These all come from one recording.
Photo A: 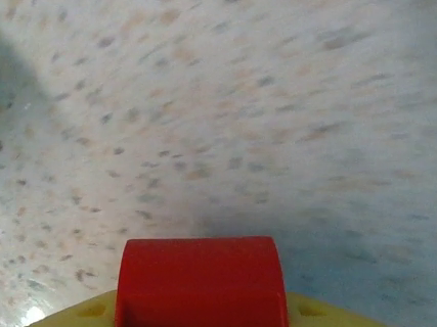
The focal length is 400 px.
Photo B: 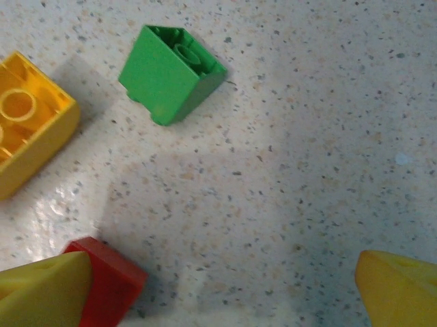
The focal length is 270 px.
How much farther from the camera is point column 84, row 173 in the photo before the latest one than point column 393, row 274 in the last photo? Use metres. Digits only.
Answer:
0.028
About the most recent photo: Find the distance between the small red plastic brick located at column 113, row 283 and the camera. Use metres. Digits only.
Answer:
0.102
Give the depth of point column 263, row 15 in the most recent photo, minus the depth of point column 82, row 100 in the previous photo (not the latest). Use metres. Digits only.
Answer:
0.050
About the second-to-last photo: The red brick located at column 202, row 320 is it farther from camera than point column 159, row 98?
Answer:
No.
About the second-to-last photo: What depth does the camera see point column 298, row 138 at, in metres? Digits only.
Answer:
0.108
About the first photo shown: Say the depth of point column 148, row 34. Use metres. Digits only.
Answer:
0.099
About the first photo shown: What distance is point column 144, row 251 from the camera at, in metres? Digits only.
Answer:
0.082
